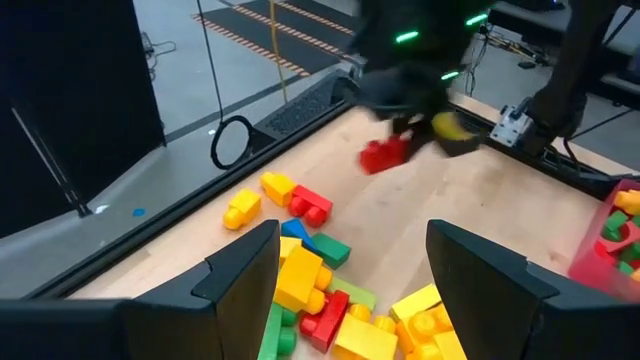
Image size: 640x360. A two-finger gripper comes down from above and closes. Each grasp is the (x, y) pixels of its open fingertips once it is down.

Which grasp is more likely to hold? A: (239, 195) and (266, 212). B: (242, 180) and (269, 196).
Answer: A

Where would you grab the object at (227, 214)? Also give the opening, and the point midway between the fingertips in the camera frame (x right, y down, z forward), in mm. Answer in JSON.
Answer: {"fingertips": [[217, 207], [255, 231]], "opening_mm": 70, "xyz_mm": [-124, 52, 466]}

